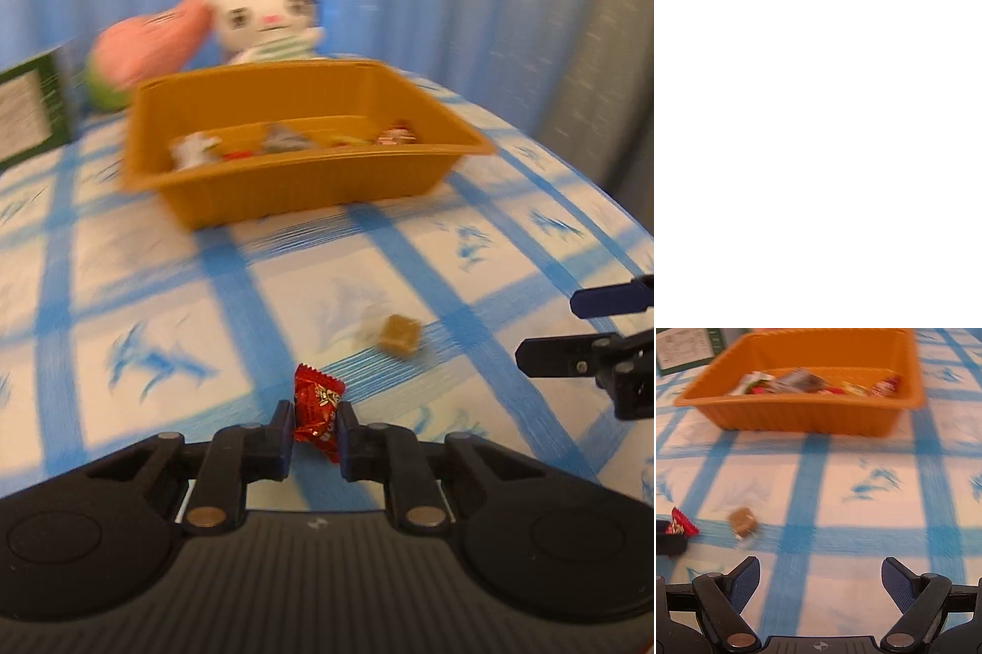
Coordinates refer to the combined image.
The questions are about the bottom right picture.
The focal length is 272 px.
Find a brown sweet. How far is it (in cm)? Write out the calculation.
Pixel: (743, 523)
Edge pixels: (730, 529), (754, 515)
Span in the image = sqrt((754 - 730)^2 + (529 - 515)^2) = 28 px
Physical span ≈ 2.3 cm
Distance = focal length * physical span / span in the image = 272 * 2.3 / 28 = 22.3 cm
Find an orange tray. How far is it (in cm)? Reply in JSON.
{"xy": [806, 417], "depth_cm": 27.3}
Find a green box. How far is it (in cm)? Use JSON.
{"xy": [686, 342], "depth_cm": 47.3}
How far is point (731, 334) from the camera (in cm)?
49.4
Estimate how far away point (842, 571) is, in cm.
19.4
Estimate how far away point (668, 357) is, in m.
0.500
